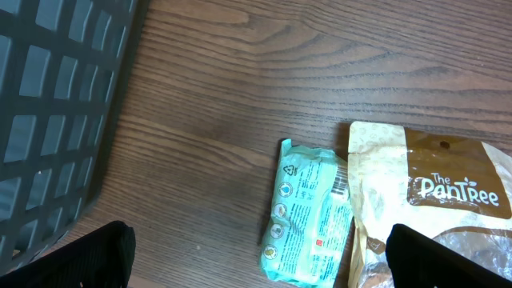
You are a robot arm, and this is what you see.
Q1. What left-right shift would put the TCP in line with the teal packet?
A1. Right 4.4 cm

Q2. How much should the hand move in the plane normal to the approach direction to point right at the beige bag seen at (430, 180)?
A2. Right 13.4 cm, down 4.0 cm

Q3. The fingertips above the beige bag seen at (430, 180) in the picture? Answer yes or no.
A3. No

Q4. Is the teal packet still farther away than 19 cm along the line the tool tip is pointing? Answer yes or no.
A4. No

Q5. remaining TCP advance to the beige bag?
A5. 9.6 cm

